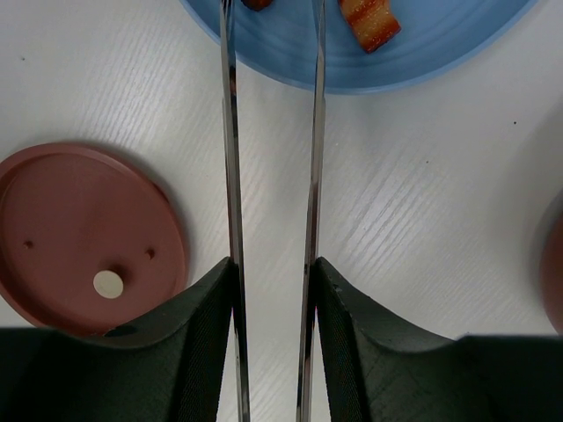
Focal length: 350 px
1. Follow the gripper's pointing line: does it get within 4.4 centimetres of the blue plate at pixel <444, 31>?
No.
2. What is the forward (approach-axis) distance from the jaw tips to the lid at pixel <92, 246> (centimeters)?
About 5 centimetres.
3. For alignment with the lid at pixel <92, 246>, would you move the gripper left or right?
Left.
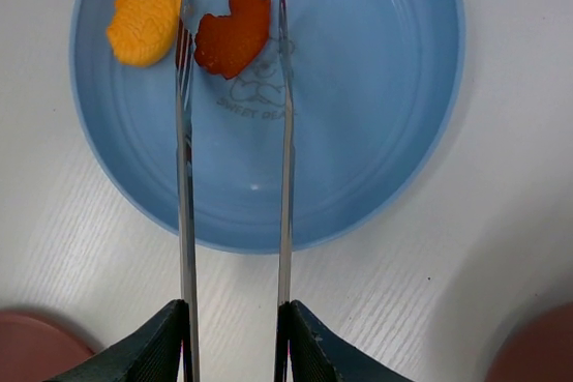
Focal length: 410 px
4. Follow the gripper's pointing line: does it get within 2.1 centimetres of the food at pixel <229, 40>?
No.
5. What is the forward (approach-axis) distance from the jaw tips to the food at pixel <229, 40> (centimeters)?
About 14 centimetres.
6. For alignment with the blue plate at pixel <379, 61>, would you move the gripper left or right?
Right.
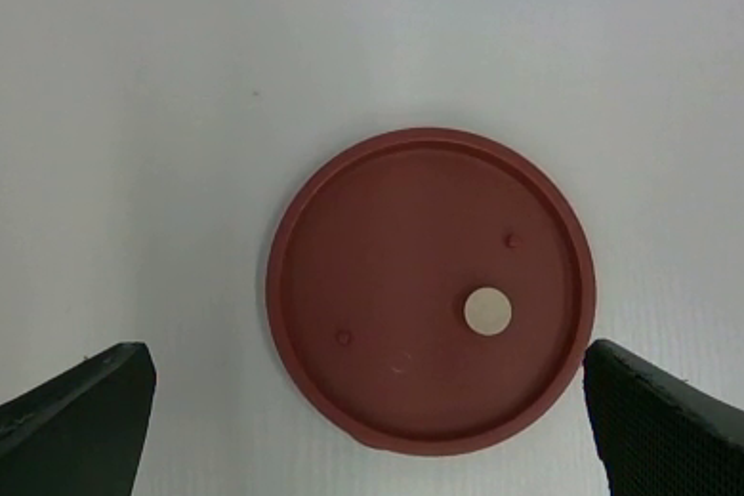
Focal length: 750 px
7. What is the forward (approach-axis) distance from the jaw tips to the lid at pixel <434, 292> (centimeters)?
About 12 centimetres.
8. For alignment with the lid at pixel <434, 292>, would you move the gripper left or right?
Right.
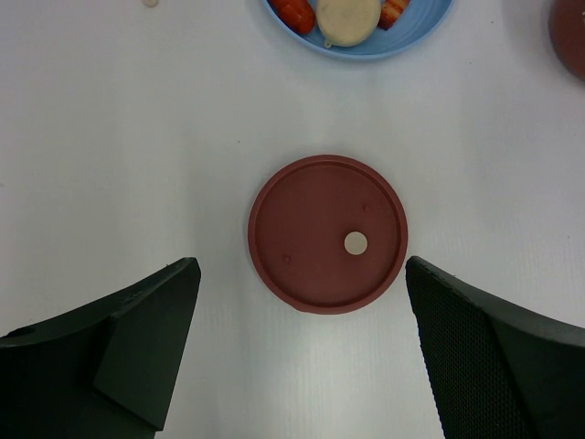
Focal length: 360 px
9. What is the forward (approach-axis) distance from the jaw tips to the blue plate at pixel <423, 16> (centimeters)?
About 30 centimetres.
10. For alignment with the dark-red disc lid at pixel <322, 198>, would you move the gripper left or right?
Right.
